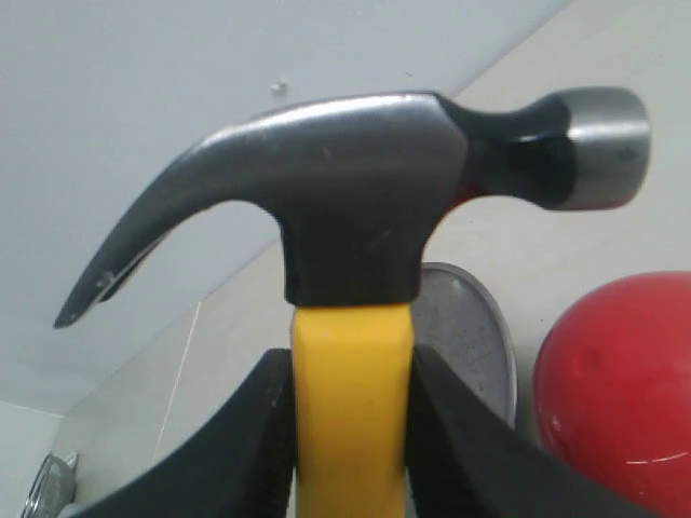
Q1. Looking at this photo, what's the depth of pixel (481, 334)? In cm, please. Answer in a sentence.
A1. In this image, the depth of pixel (481, 334) is roughly 32.6 centimeters.

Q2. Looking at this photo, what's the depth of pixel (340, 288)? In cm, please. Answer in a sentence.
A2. In this image, the depth of pixel (340, 288) is roughly 9.3 centimeters.

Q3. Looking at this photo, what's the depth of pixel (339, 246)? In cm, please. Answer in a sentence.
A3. In this image, the depth of pixel (339, 246) is roughly 8.9 centimeters.

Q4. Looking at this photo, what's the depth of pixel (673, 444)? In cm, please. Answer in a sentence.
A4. In this image, the depth of pixel (673, 444) is roughly 15.9 centimeters.

